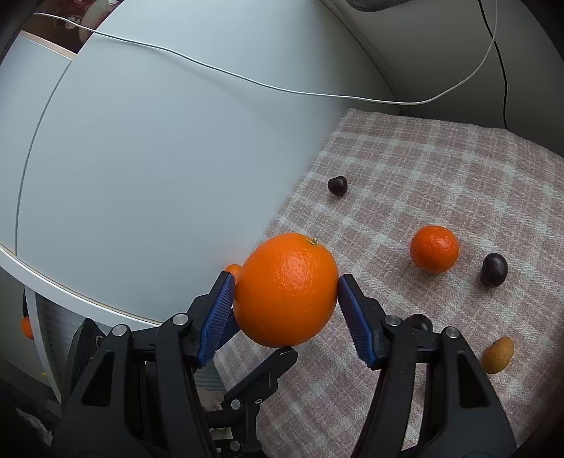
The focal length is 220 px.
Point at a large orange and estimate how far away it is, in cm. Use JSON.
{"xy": [286, 282], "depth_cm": 10.7}
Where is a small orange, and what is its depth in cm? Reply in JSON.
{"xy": [433, 248], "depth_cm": 13.5}
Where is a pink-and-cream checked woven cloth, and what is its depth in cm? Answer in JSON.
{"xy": [439, 188], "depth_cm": 17.3}
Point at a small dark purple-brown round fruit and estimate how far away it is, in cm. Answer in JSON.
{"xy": [337, 185], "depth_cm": 26.1}
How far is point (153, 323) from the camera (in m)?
0.289
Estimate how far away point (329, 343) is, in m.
0.194
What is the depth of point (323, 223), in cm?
27.2
